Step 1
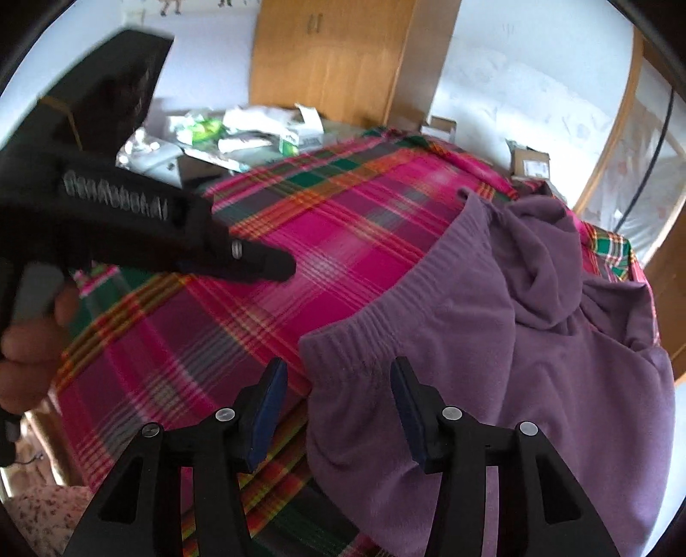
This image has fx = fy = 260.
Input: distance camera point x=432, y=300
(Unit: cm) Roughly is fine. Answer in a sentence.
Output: I'd say 15 cm.
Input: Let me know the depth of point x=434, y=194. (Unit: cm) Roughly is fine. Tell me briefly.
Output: Roughly 31 cm.
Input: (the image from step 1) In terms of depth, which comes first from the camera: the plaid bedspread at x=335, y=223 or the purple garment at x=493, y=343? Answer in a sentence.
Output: I'd say the purple garment.
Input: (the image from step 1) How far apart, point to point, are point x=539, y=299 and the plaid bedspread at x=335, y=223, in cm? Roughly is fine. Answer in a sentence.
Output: I get 19 cm.
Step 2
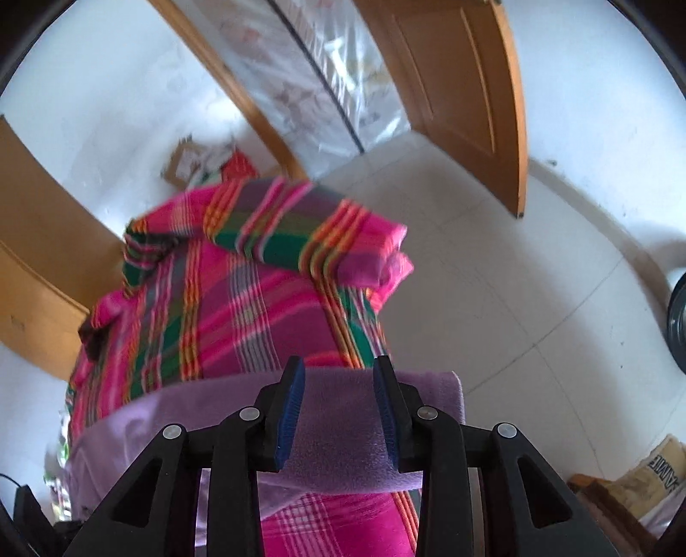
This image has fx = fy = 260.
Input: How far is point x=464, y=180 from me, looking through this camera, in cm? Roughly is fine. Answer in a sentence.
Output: The camera is 107 cm from point x=464, y=180.
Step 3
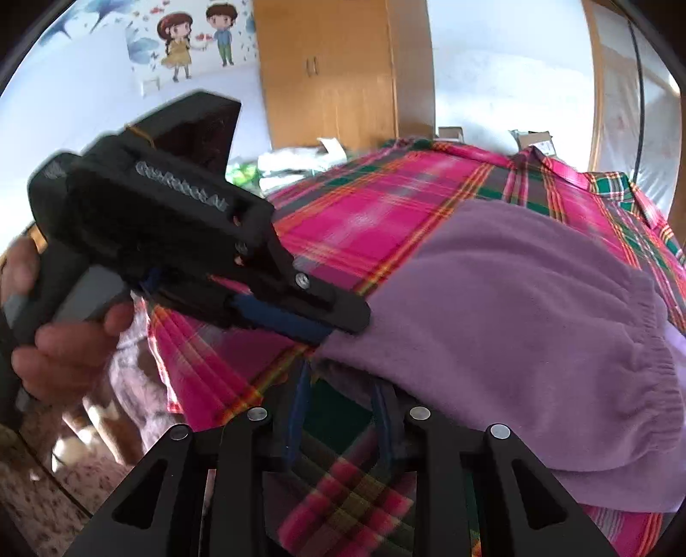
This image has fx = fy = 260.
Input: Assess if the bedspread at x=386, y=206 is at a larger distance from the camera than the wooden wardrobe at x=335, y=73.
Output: no
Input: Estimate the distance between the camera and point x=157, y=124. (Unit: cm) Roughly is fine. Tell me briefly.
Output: 8 cm, roughly.
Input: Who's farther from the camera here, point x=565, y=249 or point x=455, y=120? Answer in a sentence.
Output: Point x=455, y=120 is deeper.
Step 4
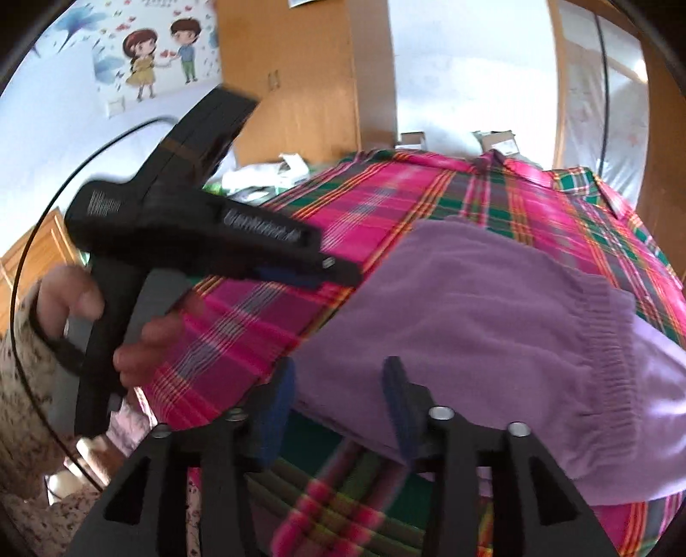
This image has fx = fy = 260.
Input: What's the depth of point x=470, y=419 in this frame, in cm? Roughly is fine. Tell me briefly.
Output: 11 cm.
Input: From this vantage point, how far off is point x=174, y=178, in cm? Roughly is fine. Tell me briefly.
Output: 10 cm, roughly.
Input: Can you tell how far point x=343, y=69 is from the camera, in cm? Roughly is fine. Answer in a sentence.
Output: That's 80 cm.
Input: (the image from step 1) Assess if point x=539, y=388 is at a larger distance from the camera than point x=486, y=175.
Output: no
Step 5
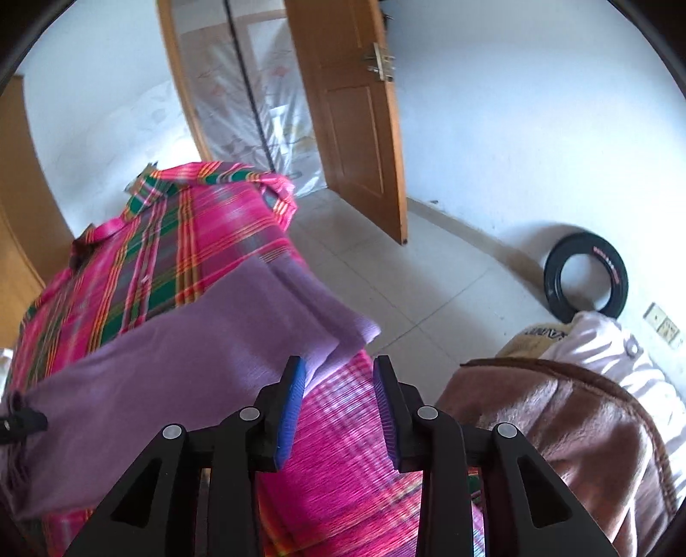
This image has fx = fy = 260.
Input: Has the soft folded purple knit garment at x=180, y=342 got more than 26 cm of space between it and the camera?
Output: no
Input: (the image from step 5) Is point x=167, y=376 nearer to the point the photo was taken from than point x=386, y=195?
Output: yes
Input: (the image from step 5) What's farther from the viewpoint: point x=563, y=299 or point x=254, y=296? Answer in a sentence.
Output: Point x=563, y=299 sits farther back.
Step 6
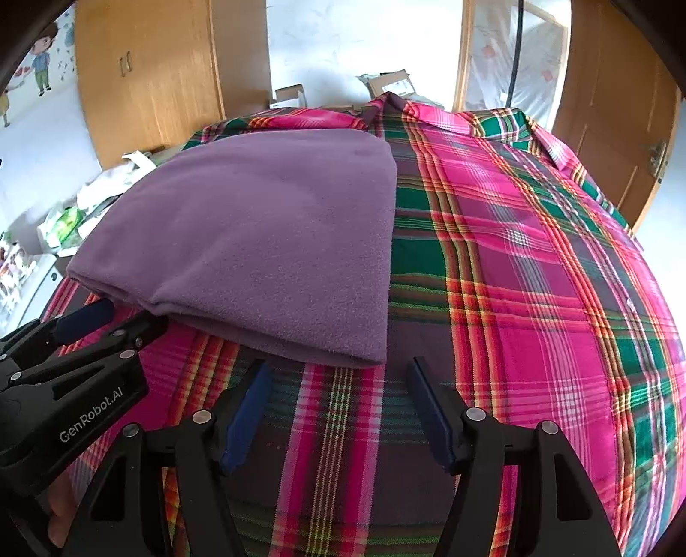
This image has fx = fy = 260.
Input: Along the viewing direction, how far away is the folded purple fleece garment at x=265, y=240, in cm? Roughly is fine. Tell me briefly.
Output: 13 cm from the camera.
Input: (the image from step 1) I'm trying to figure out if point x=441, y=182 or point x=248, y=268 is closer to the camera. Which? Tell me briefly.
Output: Should be point x=248, y=268.
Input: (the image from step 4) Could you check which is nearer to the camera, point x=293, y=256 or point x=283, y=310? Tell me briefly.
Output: Closer: point x=293, y=256
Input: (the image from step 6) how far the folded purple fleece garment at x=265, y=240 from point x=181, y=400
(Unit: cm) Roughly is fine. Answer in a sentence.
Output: It's about 10 cm.
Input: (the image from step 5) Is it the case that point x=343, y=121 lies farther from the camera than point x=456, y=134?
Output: yes
